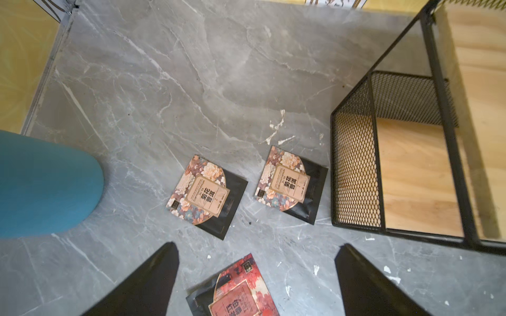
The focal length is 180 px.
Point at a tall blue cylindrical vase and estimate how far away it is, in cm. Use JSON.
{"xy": [51, 177], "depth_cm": 17.5}
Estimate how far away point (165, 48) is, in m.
0.299
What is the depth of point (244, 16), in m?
0.326
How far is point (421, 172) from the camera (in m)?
0.251
